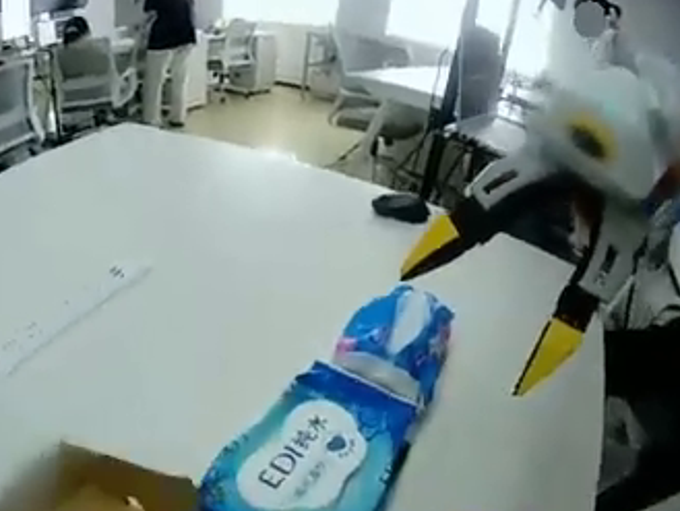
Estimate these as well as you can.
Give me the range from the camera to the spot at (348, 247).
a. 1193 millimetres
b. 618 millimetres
b.

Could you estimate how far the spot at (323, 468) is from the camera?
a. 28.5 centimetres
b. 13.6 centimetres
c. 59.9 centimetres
a.

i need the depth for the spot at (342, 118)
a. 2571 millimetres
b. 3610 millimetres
a.

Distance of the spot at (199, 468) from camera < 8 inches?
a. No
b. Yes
a.

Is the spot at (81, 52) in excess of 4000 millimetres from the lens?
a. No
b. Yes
a.

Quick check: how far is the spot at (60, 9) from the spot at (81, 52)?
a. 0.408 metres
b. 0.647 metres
b.

